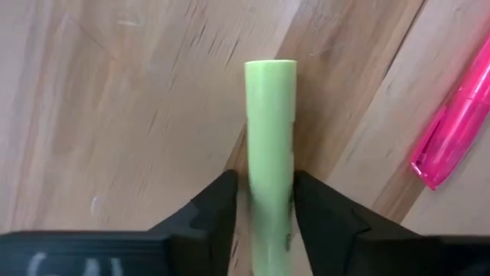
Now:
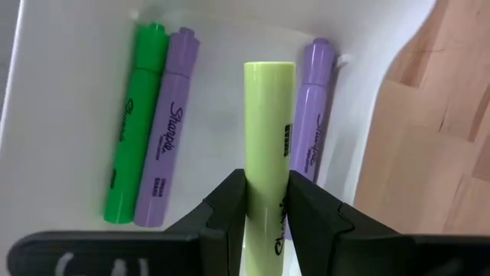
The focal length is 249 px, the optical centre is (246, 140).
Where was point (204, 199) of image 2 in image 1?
on the gripper
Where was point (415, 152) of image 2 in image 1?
out of view
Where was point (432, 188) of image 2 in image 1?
out of view
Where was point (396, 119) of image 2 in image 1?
out of view
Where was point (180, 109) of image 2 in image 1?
out of view
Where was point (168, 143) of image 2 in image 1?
out of view
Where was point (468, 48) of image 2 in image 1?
out of view
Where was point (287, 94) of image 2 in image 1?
moved
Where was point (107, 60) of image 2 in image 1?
out of view
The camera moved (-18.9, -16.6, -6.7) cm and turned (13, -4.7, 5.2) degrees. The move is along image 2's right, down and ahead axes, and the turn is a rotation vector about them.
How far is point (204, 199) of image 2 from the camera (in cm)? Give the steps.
Same point in image 1: it moves with the camera, so can't triangulate
Depth by eye ≈ 7.6 cm
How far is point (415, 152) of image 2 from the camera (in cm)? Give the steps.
Same point in image 1: out of view, so can't triangulate
Depth by eye ≈ 15.6 cm
